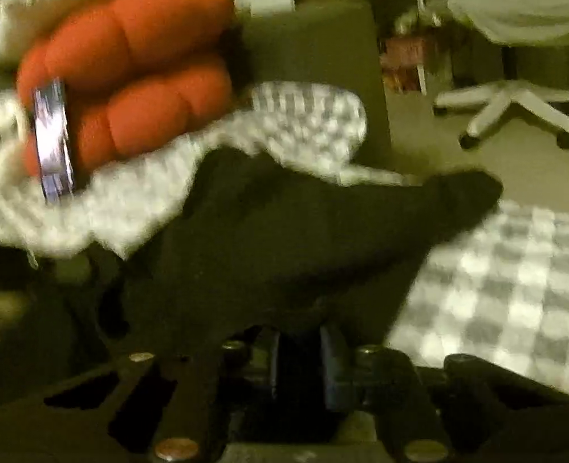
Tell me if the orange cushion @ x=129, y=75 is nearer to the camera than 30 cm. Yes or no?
no
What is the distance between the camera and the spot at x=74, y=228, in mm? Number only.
380
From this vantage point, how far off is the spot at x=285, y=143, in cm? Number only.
54.2
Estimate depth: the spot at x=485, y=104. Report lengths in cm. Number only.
127.3
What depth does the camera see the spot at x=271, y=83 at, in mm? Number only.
623
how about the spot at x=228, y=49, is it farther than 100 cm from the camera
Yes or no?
no
